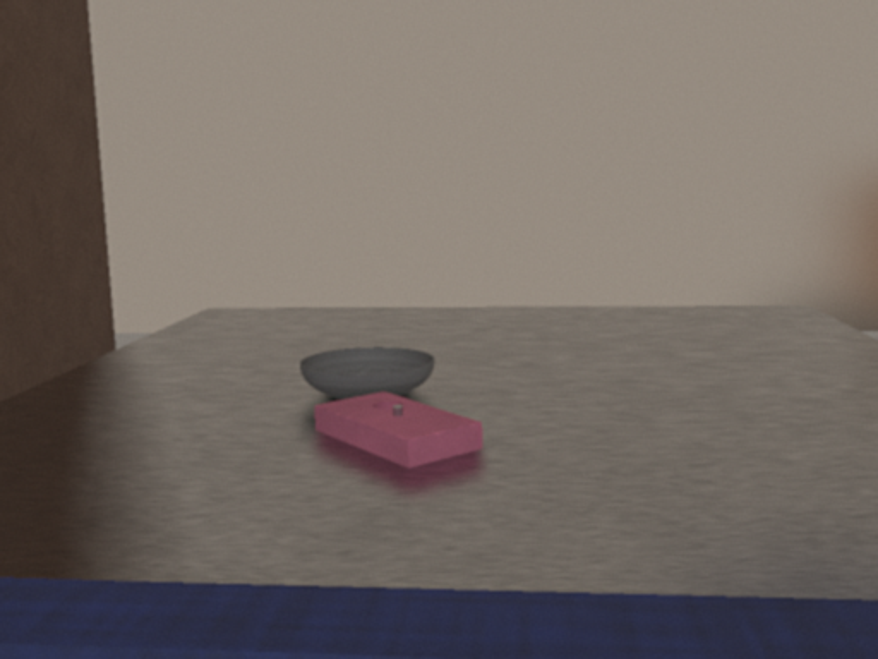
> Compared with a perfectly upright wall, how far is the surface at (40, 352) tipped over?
0°
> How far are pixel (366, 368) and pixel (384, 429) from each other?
23.3 cm
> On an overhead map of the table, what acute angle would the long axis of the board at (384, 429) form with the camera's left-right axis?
52°
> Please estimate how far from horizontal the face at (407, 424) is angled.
1°
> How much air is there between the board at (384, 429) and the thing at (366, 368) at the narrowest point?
1.8 cm
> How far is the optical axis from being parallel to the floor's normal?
80°
